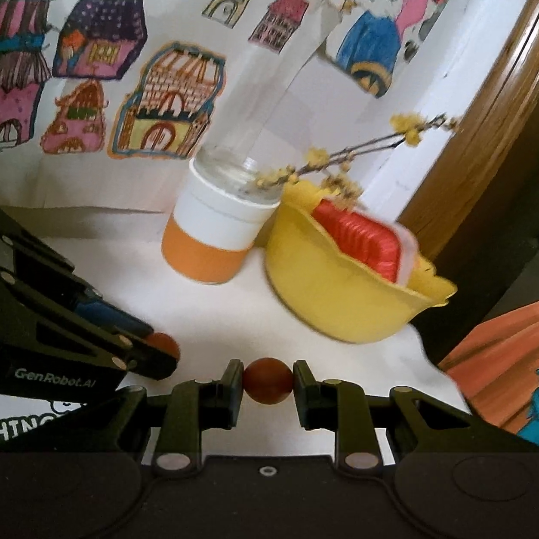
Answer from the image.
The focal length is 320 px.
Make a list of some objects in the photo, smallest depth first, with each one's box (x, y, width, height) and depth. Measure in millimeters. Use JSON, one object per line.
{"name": "yellow flower branch", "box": [256, 113, 202, 96], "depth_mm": 218}
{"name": "white and orange cup", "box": [161, 158, 118, 125], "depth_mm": 251}
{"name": "yellow plastic bowl", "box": [265, 202, 192, 141], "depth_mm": 264}

